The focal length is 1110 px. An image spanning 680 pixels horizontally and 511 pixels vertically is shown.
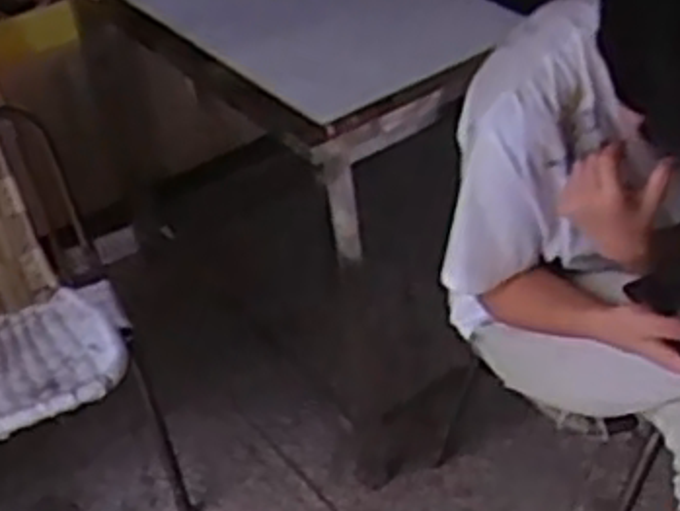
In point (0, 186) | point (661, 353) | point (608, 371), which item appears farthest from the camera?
point (0, 186)

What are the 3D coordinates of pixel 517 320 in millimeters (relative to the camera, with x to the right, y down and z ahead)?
(210, 78, 1323)

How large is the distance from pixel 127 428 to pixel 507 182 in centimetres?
102.3

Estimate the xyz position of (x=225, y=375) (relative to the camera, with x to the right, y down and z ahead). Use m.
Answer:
(-0.232, 0.241, 2.228)

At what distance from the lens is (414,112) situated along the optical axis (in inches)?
56.81

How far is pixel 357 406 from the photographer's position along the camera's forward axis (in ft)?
6.17

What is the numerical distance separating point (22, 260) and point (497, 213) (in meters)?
0.87

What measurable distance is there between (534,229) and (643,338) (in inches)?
7.78

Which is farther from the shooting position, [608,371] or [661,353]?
[608,371]

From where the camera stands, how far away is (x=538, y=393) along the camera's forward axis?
4.767 feet

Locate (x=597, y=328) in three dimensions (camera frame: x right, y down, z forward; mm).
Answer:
(272, 78, 1186)

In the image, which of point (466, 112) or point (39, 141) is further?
point (39, 141)

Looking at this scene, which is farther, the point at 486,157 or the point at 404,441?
the point at 404,441

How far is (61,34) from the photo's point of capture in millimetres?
1999

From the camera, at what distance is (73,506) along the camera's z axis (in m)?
1.85

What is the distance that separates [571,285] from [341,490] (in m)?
0.66

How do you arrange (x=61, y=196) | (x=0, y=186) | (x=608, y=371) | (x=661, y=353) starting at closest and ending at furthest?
(x=661, y=353) < (x=608, y=371) < (x=0, y=186) < (x=61, y=196)

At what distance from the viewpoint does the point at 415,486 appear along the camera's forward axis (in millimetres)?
1809

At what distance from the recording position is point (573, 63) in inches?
45.27

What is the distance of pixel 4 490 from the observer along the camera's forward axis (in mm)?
1856

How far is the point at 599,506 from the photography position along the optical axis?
172.2cm

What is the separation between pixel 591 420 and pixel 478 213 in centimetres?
38.9

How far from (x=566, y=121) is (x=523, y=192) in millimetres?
86
